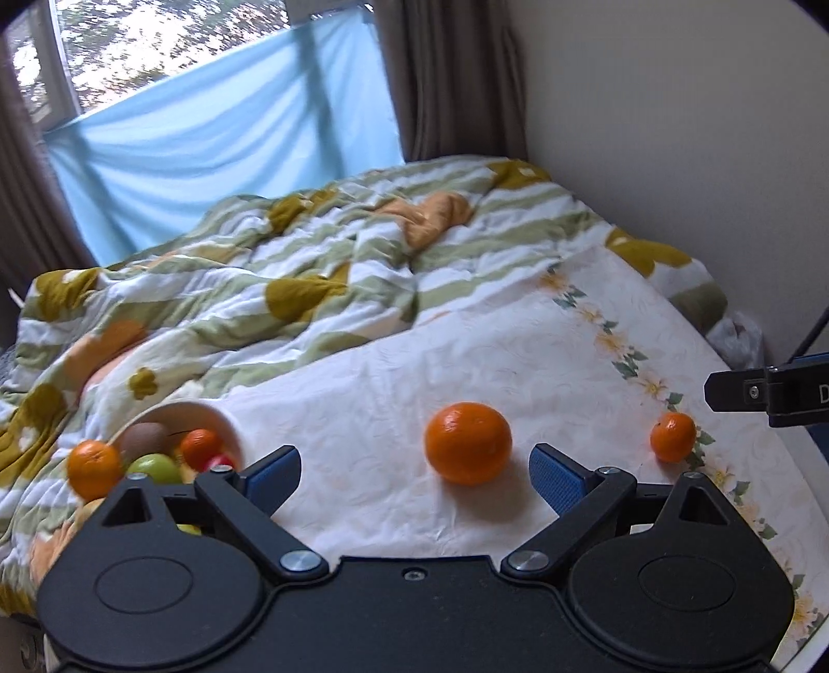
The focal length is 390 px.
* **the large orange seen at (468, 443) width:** 58 mm.
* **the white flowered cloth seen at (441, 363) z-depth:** 331 mm.
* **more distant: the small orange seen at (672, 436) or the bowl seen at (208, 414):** The bowl.
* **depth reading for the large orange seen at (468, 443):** 233 mm.
